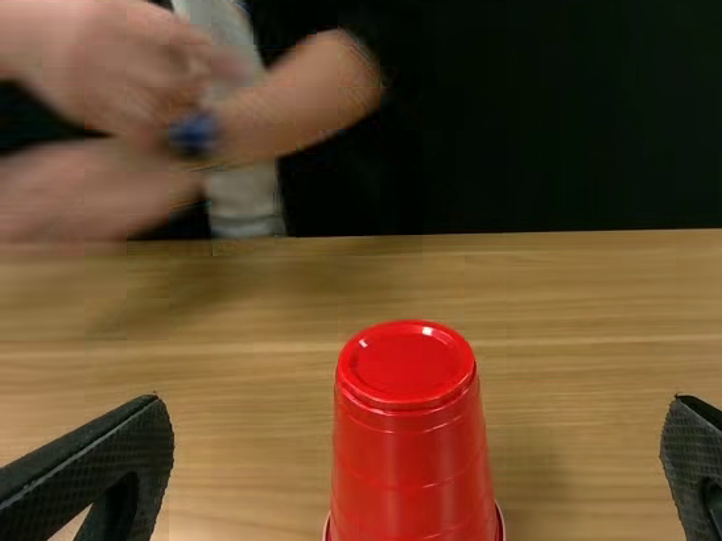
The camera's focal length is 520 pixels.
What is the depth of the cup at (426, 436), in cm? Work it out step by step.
Real size ≈ 6.8 cm
Endpoints: (334, 436), (485, 436)
Size in the image = 485 - 334 = 151 px
Depth = focal length · real size / size in the image = 520 · 6.8 / 151 = 23.4 cm
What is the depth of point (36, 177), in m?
0.419
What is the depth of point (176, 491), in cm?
30.3
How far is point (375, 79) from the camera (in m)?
0.594
